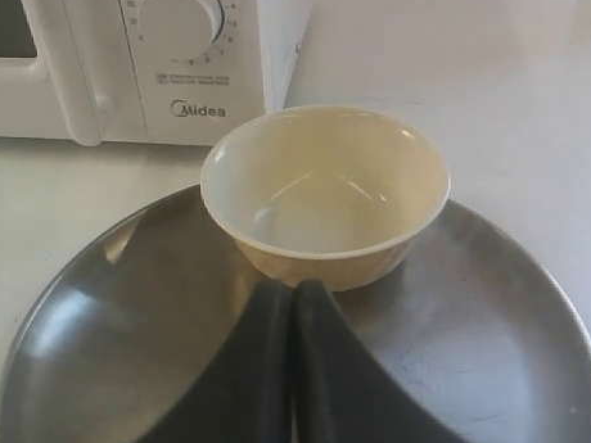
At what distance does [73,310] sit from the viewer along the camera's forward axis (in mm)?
305

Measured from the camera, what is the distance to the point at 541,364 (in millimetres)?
276

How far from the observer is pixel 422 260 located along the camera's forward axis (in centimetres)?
31.9

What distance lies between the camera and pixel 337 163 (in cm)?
37.0

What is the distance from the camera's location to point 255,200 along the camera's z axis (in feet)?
1.15

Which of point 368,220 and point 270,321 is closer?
point 270,321

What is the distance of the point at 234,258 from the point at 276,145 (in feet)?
0.24

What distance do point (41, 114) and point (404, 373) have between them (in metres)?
0.28

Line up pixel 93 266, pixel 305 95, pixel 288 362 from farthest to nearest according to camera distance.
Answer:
1. pixel 305 95
2. pixel 93 266
3. pixel 288 362

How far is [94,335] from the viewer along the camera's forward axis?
29.4 cm

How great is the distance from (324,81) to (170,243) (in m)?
0.21

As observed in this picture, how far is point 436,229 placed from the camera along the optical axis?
1.104 ft

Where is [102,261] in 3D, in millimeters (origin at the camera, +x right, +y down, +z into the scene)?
(-100, 20, 330)

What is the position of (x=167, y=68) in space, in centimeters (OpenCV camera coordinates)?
(-7.4, -8.8, 35.9)

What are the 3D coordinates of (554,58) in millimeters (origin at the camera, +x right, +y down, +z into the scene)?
(206, -130, 502)

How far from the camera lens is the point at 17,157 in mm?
421

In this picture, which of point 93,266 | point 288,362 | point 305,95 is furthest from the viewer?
point 305,95

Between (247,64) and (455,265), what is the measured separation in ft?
0.51

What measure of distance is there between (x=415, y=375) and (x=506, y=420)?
0.04 m

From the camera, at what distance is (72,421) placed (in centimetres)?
26.0

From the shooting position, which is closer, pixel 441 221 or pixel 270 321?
pixel 270 321

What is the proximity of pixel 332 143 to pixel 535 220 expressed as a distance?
4.68 inches
